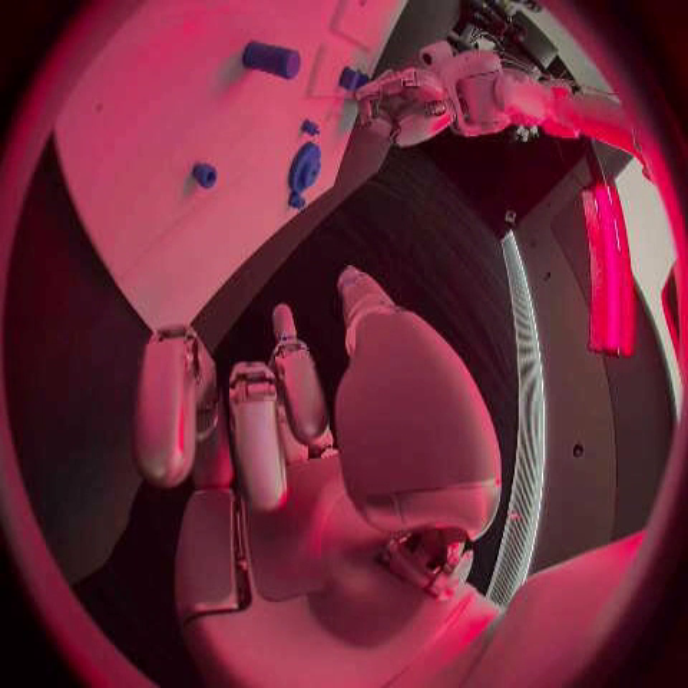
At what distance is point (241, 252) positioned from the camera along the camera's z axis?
22.4 centimetres

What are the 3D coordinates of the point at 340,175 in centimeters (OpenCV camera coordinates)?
(0.2, -30.1, 37.3)

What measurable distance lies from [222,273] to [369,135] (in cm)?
40.9

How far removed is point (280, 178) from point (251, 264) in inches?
4.45

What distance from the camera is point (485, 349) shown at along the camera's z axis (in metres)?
1.220

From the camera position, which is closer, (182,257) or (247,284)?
(182,257)

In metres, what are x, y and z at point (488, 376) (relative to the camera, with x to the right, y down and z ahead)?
(1.096, 0.195, 1.176)

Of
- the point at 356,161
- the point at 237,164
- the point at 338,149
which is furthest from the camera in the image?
the point at 356,161

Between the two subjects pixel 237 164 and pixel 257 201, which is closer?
pixel 237 164

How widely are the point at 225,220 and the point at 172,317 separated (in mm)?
95

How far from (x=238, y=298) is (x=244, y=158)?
0.628 ft

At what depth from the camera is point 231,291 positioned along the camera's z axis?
25.5cm

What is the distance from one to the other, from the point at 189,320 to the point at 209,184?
0.139 metres

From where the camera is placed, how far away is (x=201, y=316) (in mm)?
208

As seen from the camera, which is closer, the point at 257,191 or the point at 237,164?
the point at 237,164

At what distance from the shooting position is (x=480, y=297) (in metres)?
1.314

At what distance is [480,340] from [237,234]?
1558 mm

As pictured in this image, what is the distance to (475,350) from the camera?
117.1 cm

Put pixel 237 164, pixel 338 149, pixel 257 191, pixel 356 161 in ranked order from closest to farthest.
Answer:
pixel 237 164, pixel 257 191, pixel 338 149, pixel 356 161

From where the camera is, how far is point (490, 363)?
1.215 m

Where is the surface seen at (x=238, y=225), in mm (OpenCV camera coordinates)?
(-113, -106, 185)

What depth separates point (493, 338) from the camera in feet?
4.219

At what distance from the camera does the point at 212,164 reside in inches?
4.07
